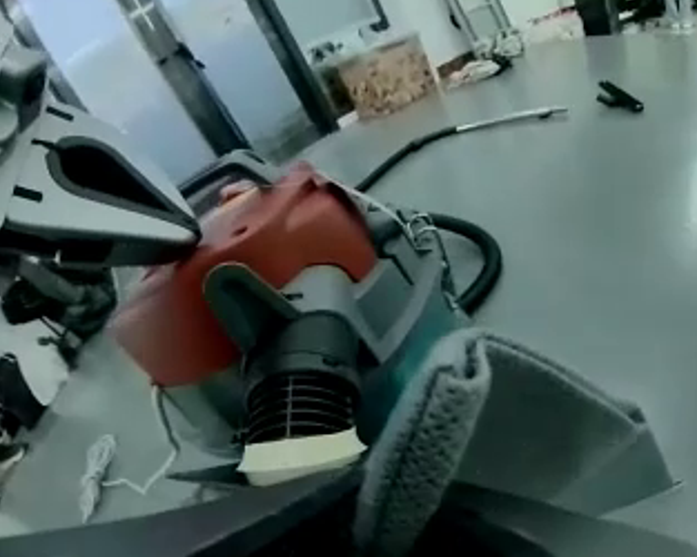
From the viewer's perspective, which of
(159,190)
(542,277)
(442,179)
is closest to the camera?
(159,190)

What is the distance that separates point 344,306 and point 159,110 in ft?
9.180

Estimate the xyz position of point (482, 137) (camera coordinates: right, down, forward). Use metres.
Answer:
(0.569, -0.624, 1.350)

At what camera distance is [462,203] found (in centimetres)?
100.1

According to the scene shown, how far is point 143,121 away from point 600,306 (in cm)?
288.8

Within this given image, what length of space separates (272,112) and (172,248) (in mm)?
2864

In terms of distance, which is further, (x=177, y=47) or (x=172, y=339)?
(x=177, y=47)

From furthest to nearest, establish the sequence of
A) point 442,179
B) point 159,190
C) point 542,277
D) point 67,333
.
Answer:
point 67,333
point 442,179
point 542,277
point 159,190

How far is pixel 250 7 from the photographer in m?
2.266

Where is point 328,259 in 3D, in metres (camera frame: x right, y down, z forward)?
(-0.013, -0.013, 0.225)

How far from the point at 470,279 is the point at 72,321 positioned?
2.633 m

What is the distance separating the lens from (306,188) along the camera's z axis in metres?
0.242

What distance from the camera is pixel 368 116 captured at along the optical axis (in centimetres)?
274.2

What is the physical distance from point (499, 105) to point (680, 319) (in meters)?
1.572

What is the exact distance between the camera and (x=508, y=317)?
602 mm

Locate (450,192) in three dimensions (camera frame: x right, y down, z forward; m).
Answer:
(0.340, -0.292, 1.087)

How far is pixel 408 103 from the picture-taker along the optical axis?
2.593 meters

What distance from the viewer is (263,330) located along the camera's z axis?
0.626 feet

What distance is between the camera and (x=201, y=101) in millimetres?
2371

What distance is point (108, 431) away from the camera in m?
1.052

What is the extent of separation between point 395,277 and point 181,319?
0.499 ft

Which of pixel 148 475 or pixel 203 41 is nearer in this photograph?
pixel 148 475

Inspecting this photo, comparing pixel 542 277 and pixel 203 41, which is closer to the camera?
pixel 542 277
